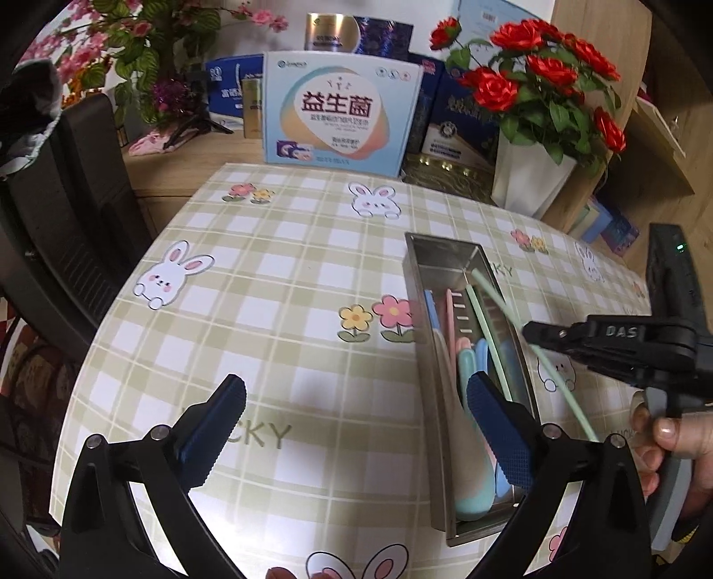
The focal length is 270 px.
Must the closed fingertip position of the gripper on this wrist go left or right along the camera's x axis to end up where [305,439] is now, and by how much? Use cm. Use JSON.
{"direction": "left", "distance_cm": 3.6}

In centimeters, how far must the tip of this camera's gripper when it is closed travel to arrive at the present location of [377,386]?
9.8

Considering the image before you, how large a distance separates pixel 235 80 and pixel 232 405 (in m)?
0.749

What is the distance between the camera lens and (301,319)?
9.77 inches

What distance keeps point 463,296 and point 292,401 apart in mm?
213

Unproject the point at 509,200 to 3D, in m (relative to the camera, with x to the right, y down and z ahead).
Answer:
(0.306, -0.188, 0.455)

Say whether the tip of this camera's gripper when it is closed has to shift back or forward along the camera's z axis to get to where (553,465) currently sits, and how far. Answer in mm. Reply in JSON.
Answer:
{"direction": "back", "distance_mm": 82}

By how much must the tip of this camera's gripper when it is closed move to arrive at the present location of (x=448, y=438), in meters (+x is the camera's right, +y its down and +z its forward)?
(0.064, 0.061, 0.029)

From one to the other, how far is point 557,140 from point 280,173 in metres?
0.462

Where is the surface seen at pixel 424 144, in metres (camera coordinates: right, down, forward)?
(0.175, -0.383, 0.601)

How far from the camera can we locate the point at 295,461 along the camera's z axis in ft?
0.561

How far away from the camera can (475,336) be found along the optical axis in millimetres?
262

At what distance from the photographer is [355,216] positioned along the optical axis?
1.173 feet

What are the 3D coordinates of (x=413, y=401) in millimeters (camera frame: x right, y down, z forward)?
(49, 88, 212)

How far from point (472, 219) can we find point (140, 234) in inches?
26.36

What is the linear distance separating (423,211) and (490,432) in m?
0.360

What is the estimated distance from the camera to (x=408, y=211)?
383 millimetres

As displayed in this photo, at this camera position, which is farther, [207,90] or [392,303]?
[207,90]

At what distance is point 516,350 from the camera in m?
0.211

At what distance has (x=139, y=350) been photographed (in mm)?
197

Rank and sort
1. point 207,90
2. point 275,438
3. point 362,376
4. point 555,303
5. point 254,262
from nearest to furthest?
point 275,438, point 362,376, point 254,262, point 555,303, point 207,90

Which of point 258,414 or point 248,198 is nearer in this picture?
point 258,414

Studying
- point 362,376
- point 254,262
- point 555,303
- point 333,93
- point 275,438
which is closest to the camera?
point 275,438

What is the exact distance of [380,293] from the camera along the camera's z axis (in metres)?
0.280

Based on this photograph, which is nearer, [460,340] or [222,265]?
[460,340]

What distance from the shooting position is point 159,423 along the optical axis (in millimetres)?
164

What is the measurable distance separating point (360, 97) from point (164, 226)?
0.487 metres
